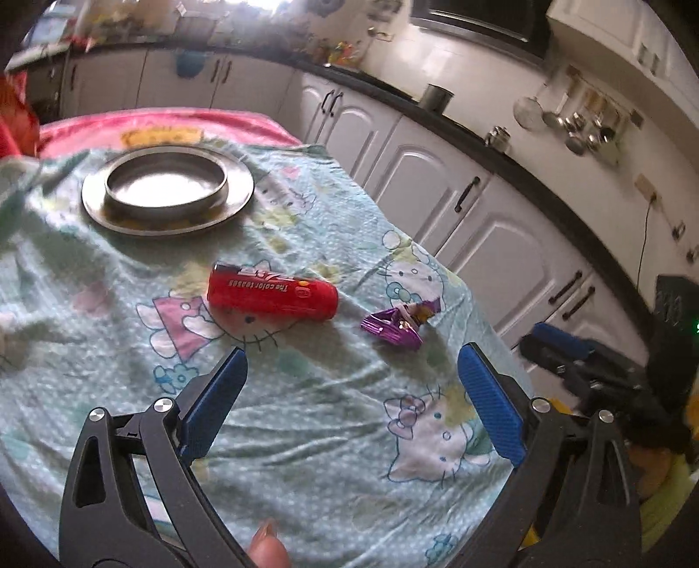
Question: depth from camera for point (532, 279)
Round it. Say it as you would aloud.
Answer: sixty-two centimetres

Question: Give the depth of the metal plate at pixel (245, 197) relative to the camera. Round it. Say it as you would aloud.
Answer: twenty-five centimetres

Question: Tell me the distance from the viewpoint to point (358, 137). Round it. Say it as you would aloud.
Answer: ninety-seven centimetres

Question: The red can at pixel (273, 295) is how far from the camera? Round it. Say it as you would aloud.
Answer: seventeen centimetres

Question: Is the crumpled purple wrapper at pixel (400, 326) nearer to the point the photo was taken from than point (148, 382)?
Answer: no

